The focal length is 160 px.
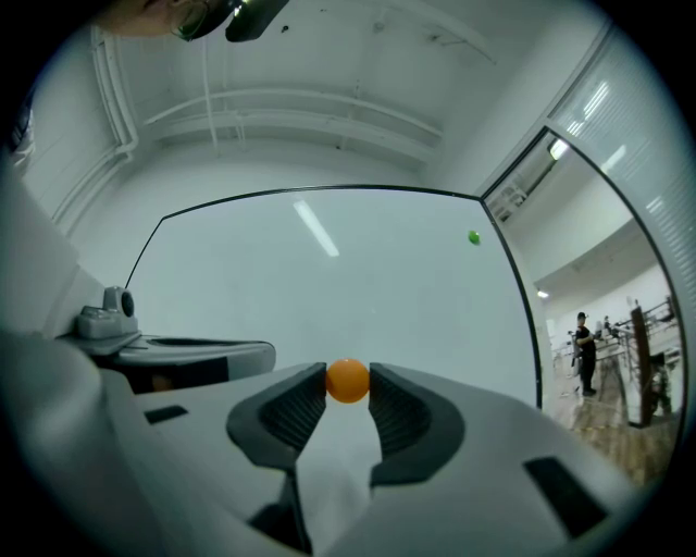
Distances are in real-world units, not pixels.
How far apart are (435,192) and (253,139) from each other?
7.113 feet

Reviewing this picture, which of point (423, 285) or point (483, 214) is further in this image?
point (483, 214)

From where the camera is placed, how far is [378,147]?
61.03 inches

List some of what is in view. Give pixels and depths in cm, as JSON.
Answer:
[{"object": "small orange magnet", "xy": [346, 382], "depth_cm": 10.3}]

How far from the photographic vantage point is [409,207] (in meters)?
0.359

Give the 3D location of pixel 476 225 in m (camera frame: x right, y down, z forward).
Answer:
(0.313, -0.130, 0.331)

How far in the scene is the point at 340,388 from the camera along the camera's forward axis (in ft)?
0.335

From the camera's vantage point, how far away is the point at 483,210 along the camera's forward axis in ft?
1.174

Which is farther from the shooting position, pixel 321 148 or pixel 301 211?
pixel 321 148

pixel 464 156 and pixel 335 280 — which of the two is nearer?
pixel 335 280

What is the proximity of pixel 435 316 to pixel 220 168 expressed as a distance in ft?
6.429

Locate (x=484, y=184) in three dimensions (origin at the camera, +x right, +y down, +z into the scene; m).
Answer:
(1.027, -0.715, 0.927)

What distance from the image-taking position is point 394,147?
1.484 metres

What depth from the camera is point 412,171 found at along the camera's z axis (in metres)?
1.756

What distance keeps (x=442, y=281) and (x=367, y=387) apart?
23.8 cm

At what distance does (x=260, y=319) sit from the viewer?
0.248 metres

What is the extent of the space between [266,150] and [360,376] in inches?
81.55

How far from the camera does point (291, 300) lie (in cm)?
26.2
